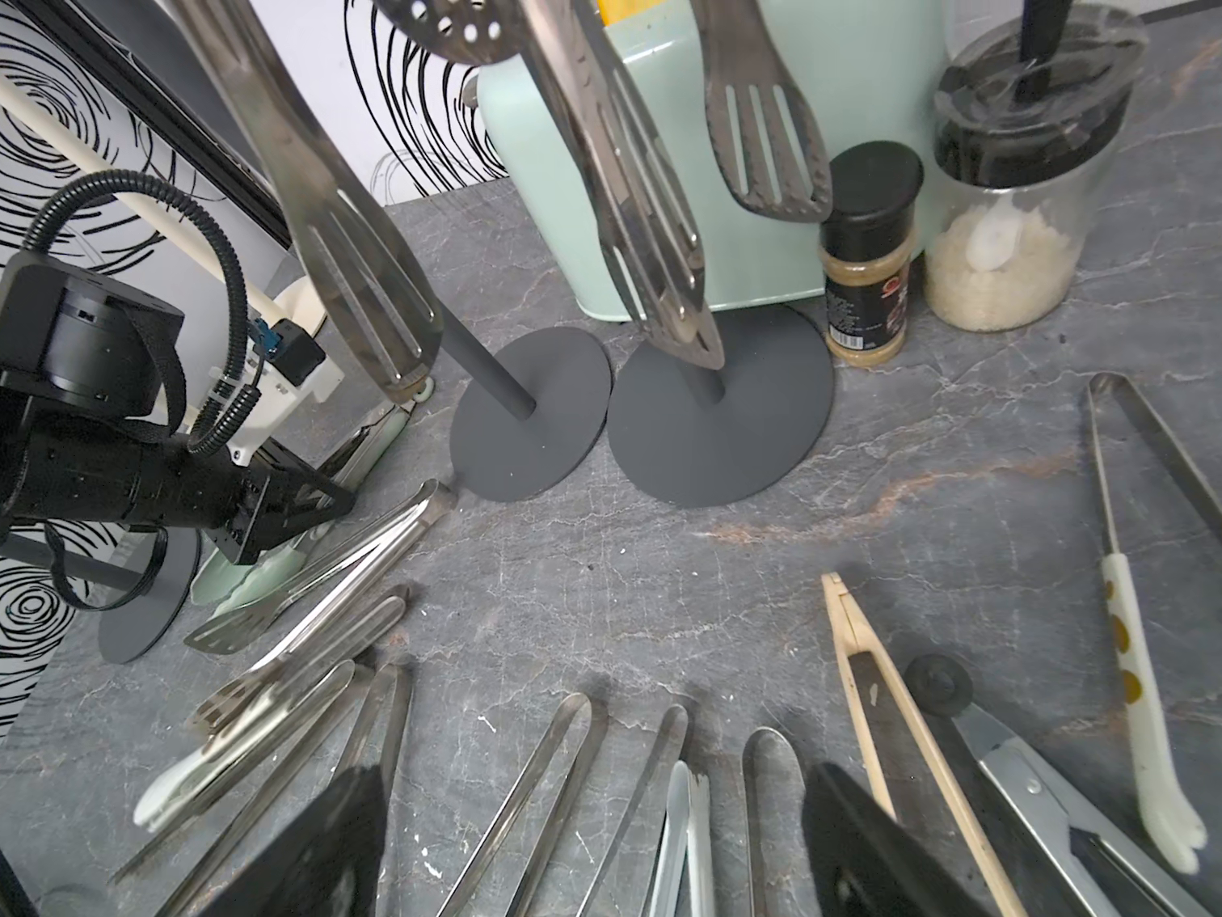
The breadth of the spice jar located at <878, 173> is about 0.039 m.
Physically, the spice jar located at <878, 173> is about 0.104 m in length.
